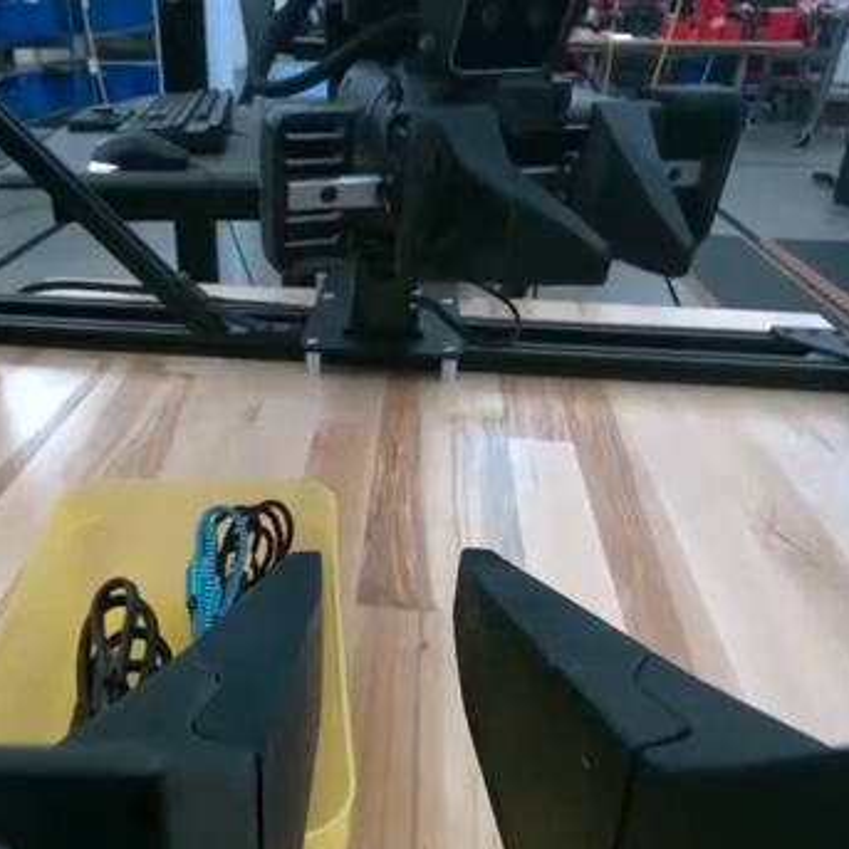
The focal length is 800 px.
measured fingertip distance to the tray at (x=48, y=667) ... 25.2 cm
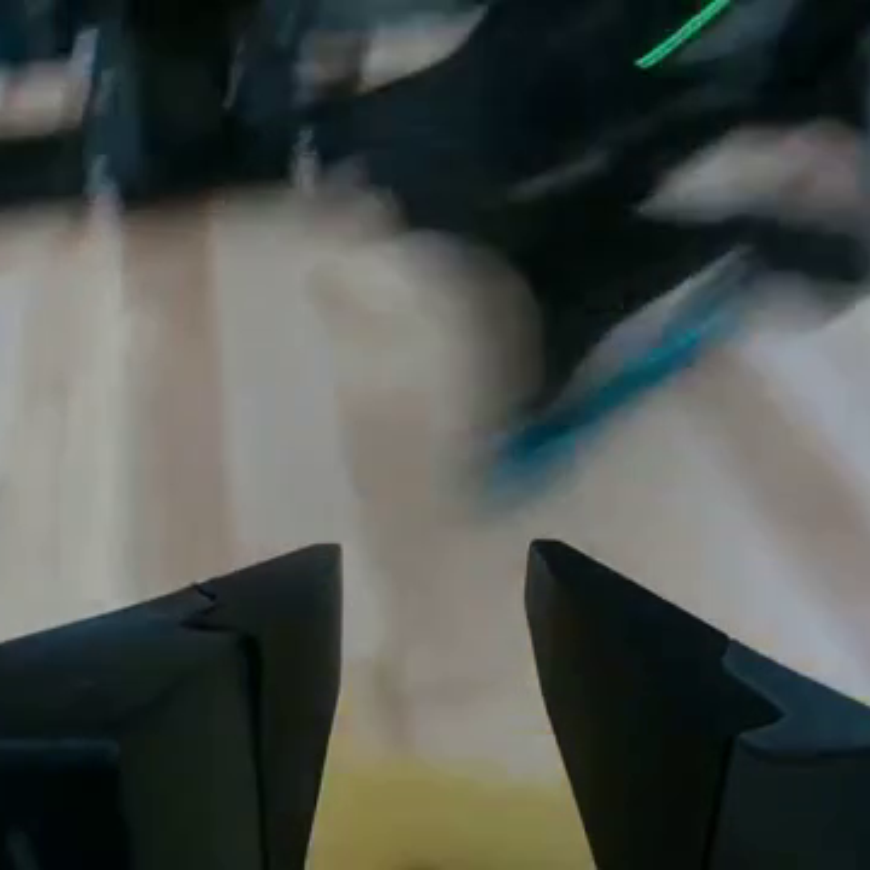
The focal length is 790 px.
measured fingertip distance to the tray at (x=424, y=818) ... 12.7 cm
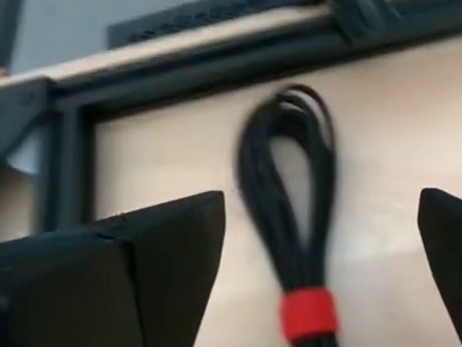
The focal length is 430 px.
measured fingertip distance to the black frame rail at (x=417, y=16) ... 13.7 cm
